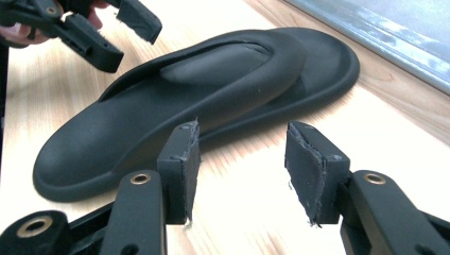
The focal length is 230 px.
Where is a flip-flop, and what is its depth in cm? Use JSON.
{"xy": [252, 75], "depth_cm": 15.3}
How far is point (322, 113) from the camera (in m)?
0.19
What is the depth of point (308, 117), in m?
0.19
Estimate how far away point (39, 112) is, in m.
0.26
